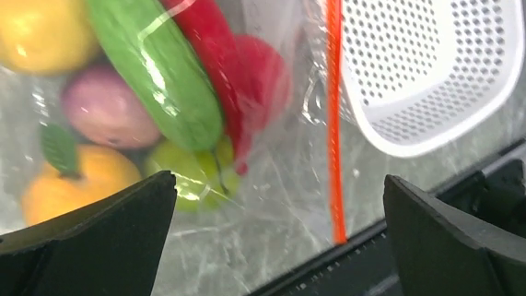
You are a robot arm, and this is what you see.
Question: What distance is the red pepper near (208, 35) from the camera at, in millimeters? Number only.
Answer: 230

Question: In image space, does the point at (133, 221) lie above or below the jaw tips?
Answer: Below.

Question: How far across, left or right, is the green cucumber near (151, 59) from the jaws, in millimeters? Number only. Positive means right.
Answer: -79

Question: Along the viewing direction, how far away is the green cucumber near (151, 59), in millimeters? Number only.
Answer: 212

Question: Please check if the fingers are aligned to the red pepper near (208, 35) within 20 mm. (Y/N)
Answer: N.

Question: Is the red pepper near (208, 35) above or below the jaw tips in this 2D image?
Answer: Above.

